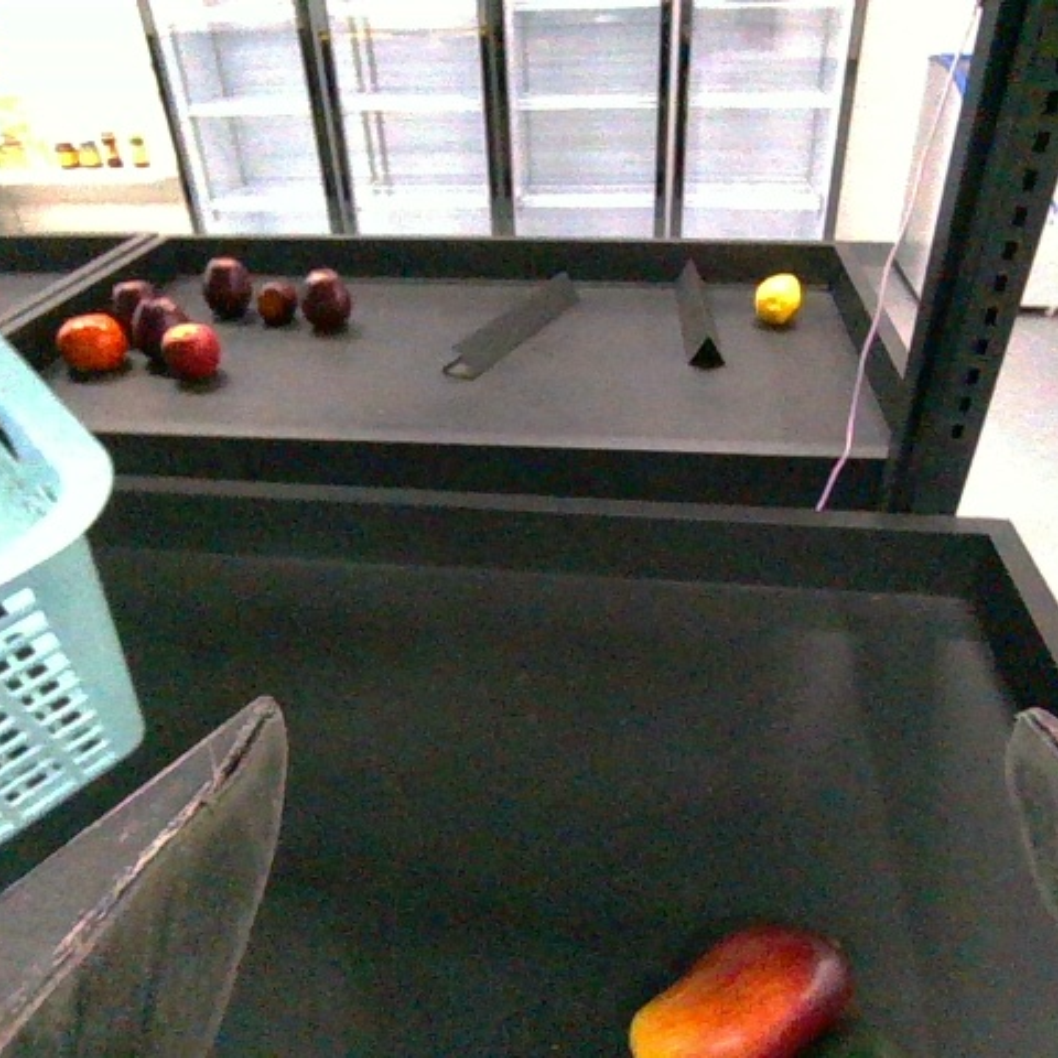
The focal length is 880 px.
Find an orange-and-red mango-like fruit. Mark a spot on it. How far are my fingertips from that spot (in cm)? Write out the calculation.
Where the fingertips would meet: at (642, 737), depth ≈ 10.0 cm
Orange-and-red mango-like fruit: at (743, 999), depth ≈ 43.7 cm
Forward = object depth - fingertip depth = 43.7 - 10.0 = 33.7 cm
Right of the fingertips ≈ 7.7 cm
Down from the fingertips ≈ 20.8 cm
Distance = √(forward² + right² + down²) = √(33.7² + 7.7² + 20.8²) = 40.3 cm
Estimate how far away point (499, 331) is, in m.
1.30
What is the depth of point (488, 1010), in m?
0.48
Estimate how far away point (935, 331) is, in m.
0.73
